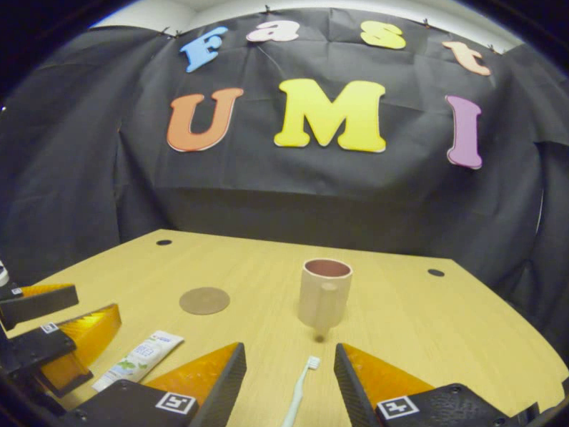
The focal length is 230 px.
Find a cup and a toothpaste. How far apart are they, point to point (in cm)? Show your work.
Cup: pixel (323, 285), depth ≈ 26.5 cm
Toothpaste: pixel (154, 347), depth ≈ 21.2 cm
Offset across the image ≈ 22.0 cm
Depth offset = 26.5 - 21.2 = 5.3 cm
Straight-line distance = sqrt(offset across the image^2 + depth offset^2) = sqrt(22.0^2 + 5.3^2) = 22.6 cm
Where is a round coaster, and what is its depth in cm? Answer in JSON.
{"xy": [202, 301], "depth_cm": 35.8}
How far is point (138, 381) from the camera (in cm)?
15.7
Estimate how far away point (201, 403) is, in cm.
6.8
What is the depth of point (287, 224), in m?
0.709
